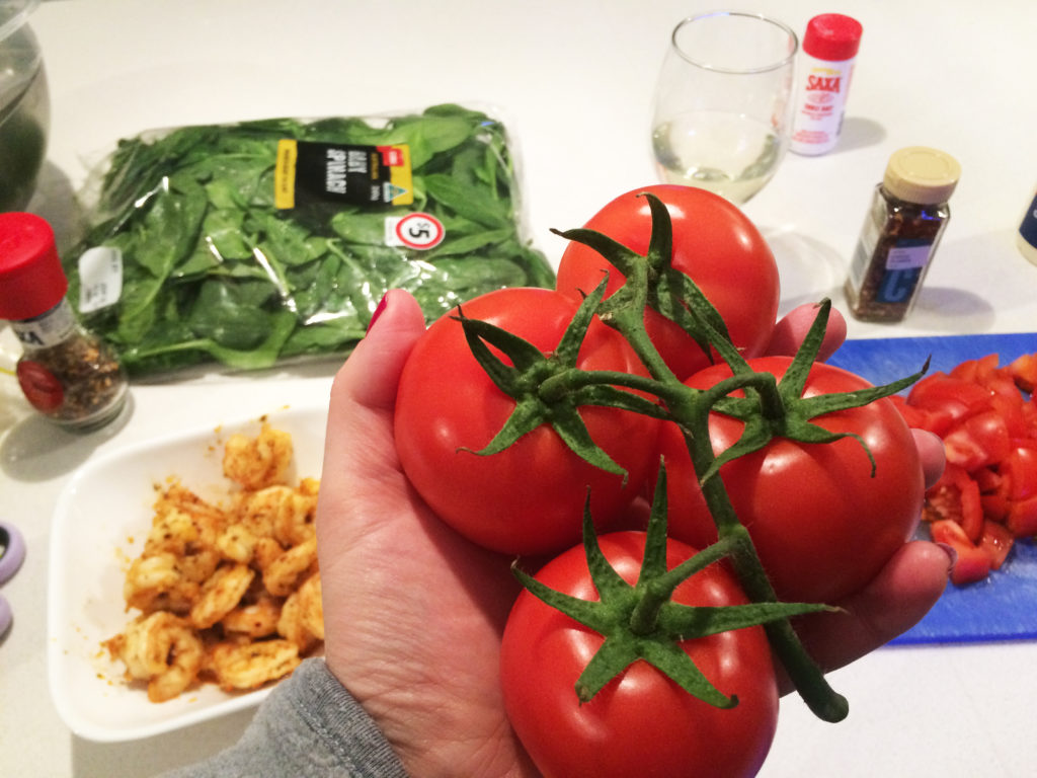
Prompt: What's farther from the viewpoint: the white bowl or the spice shaker with red lid @ (x=823, y=82)? Reply in plain English.
Response: Given the white bowl and the spice shaker with red lid @ (x=823, y=82), the farther one from the lens is the spice shaker with red lid.

Prompt: Taking 200 cm as the threshold, is the wine glass beyond it from the camera? Yes or no?
Response: No.

Prompt: What's the camera's distance to the glass spice jar with gold lid @ (x=901, y=233)? No need to be exact. Reply in plain English.
Response: The glass spice jar with gold lid @ (x=901, y=233) lies at roughly 65 cm from the camera.

Prompt: depth from camera for the point at (x=826, y=219)
No need to be exact. Reply in plain English.
Response: The point at (x=826, y=219) lies at roughly 75 cm from the camera.

Prompt: the depth at the point at (x=632, y=441)? No need to be exact. Reply in plain English.
Response: Measured from the camera, the point at (x=632, y=441) is 44 cm away.

Prompt: camera to the point at (x=916, y=0) distance pls
No need to be exact. Reply in plain English.
Response: The camera's distance to the point at (x=916, y=0) comes out to 91 cm.

Prompt: Please report the distance between the lens and the clear plastic packaging @ (x=295, y=233). No need to be exact. Reply in plain English.
Response: The clear plastic packaging @ (x=295, y=233) is at a depth of 70 cm.

Prompt: does the point at (x=377, y=248) exceed 40 cm in distance from the camera
Yes or no?
Response: Yes.

